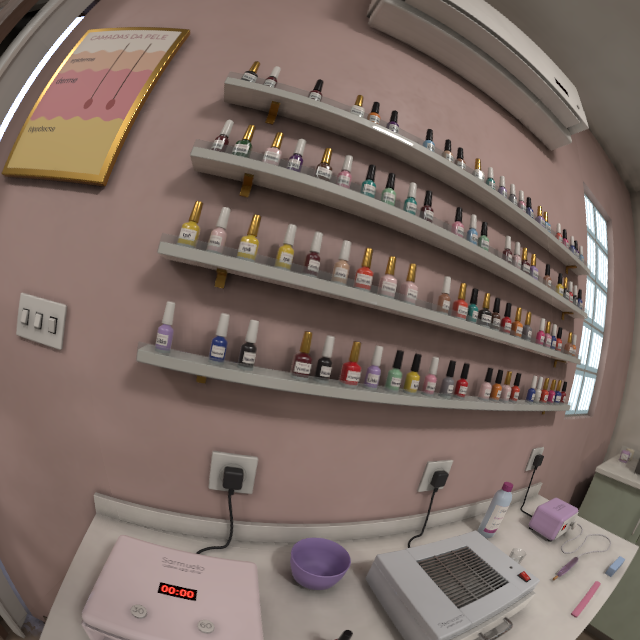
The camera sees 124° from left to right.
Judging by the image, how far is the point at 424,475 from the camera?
1.965 feet

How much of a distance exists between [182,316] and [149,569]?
392 mm

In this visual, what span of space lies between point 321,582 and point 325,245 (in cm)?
59.1

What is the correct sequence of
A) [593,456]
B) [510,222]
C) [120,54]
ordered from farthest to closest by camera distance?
1. [593,456]
2. [510,222]
3. [120,54]

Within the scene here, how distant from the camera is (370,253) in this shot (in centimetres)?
48.8

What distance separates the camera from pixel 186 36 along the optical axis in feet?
1.246

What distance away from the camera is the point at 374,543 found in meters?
0.543

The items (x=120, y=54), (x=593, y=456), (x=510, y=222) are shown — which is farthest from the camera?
(x=593, y=456)

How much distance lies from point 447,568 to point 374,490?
0.242 meters

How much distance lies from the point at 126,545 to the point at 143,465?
177 millimetres

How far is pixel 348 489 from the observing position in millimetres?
551

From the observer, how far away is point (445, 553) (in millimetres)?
427

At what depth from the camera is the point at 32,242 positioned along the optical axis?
1.137 ft

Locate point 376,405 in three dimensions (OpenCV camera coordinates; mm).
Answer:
(111, 167, 556)

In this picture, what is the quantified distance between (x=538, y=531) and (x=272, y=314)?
3.132 feet

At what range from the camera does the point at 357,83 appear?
508 mm

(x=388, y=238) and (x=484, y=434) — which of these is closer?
(x=388, y=238)

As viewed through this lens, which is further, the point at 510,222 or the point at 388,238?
the point at 510,222

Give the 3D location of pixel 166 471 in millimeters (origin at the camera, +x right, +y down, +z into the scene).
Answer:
(-282, 278, 444)

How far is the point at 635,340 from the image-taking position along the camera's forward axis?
3.576ft

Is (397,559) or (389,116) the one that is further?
(389,116)

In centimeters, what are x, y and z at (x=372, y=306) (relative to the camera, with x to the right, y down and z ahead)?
(9.1, -2.3, 50.9)

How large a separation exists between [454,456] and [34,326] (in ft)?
3.094
